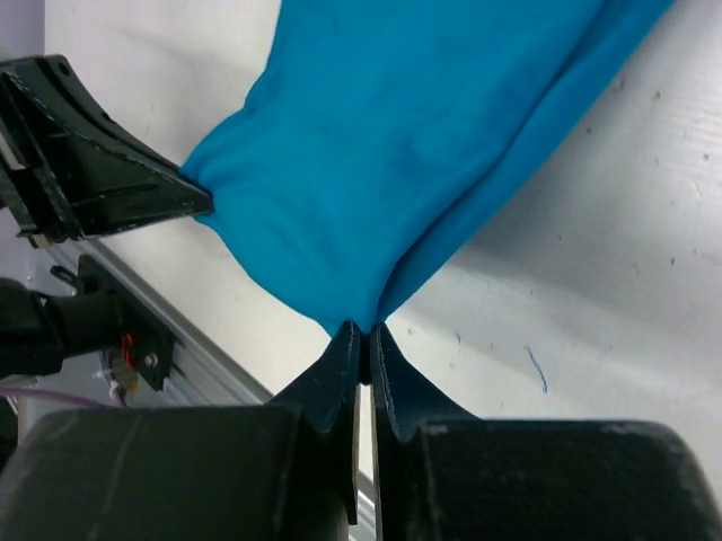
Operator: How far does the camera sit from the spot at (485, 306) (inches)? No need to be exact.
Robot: 9 inches, roughly.
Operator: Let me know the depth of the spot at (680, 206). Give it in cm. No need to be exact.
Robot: It's roughly 18 centimetres from the lens.
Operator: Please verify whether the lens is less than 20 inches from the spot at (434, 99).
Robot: Yes
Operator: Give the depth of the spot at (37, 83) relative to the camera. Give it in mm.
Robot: Estimated at 237 millimetres.
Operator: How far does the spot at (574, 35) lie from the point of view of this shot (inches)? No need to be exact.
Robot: Looks like 7 inches.
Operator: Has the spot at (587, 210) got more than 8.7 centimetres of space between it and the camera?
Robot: Yes
